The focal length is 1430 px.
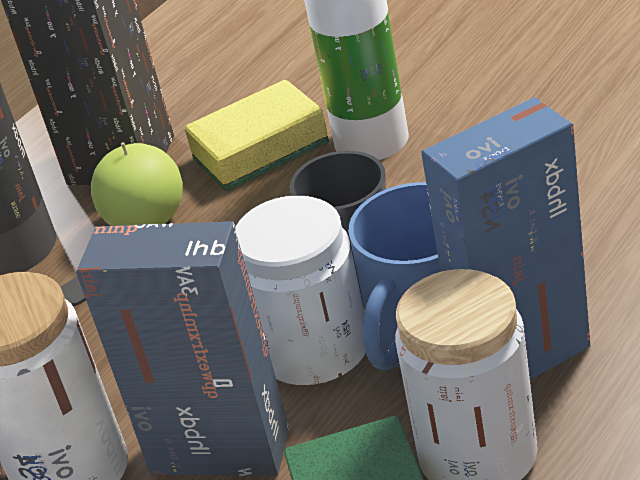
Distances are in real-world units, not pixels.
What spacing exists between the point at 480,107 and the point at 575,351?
299 millimetres

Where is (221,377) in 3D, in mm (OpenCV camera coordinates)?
(-57, 80, 834)

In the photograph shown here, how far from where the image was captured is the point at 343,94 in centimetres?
108.7

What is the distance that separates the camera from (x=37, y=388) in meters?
0.82

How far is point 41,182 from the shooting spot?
3.873 feet

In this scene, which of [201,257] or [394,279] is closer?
[201,257]

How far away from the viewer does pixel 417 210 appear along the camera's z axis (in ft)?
3.11

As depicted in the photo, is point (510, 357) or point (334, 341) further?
point (334, 341)

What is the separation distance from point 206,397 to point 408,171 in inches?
12.79

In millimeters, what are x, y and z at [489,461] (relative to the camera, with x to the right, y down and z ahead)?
(97, 126, 818)

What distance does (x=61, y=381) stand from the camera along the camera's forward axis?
827 mm

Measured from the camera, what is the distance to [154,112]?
3.794ft

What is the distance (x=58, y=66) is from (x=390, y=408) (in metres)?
0.39

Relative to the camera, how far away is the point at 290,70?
4.095ft

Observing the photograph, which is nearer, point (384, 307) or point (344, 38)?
point (384, 307)

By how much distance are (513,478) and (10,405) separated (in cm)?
29.4

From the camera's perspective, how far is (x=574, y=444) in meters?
0.86
